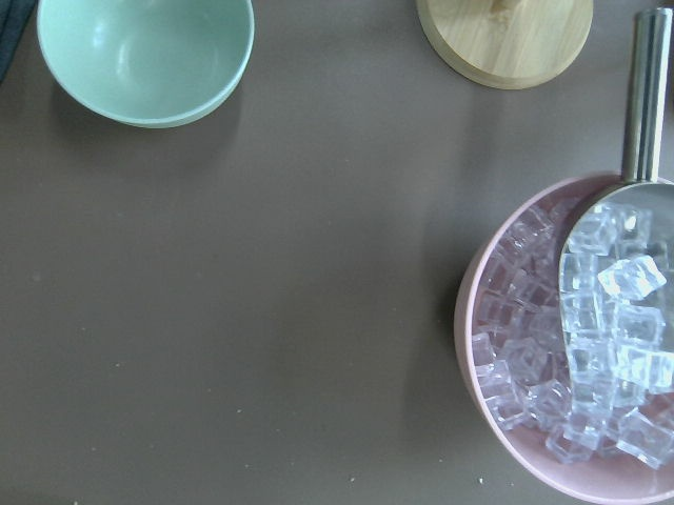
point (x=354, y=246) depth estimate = 14.7 inches.
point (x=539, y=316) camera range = 13.2 inches.
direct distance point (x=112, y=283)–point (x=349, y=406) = 7.6 inches.
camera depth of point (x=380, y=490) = 14.1 inches.
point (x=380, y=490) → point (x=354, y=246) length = 7.2 inches.
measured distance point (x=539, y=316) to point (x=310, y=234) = 6.8 inches.
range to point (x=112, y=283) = 13.8 inches.
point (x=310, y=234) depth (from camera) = 14.6 inches.
